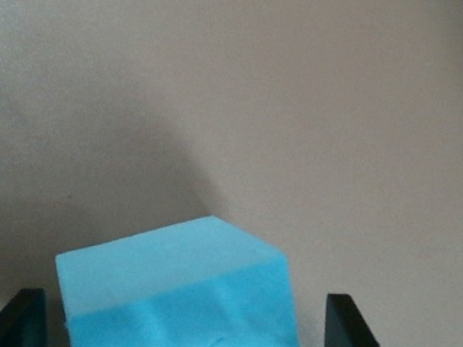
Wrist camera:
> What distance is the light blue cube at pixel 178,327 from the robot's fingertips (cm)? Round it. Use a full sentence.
The Euclidean distance from the gripper fingertips to the light blue cube at pixel 178,327 is 4 cm.
